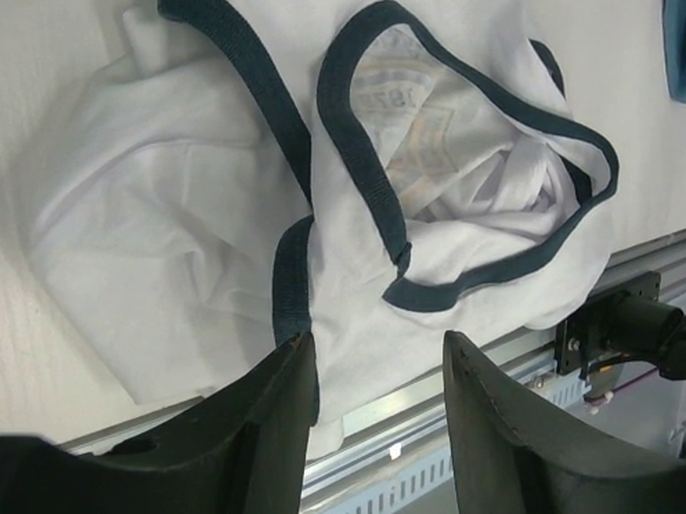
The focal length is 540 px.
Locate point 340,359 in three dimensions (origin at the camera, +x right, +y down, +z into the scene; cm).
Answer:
(-0.1, 5.0, 26.1)

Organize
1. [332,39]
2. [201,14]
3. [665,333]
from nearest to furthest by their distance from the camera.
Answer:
[201,14] < [332,39] < [665,333]

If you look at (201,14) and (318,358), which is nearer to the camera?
(201,14)

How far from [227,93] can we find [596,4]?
34.6 centimetres

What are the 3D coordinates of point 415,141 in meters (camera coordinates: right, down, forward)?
(0.047, -0.074, 0.348)

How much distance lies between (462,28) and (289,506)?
12.61 inches

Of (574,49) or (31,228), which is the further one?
(574,49)

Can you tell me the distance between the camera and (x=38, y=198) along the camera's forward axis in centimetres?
21.3

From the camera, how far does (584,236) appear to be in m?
0.374

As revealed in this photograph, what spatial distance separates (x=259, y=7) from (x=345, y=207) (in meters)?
0.091

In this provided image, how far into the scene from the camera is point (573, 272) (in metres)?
0.373

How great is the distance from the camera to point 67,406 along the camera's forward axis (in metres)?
0.259

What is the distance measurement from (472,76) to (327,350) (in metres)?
0.203

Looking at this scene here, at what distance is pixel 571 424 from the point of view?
7.9 centimetres

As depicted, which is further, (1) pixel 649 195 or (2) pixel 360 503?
(1) pixel 649 195

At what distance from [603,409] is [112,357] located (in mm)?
560

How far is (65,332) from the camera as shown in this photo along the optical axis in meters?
0.251

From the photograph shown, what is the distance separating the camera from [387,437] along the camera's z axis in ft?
1.296

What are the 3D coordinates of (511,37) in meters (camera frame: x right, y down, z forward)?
(0.103, -0.134, 0.328)

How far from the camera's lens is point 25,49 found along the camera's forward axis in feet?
0.719

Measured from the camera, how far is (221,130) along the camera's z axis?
0.246m

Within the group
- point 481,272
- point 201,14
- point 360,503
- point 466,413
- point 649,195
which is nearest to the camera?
point 466,413

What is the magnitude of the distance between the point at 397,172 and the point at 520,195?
0.287ft
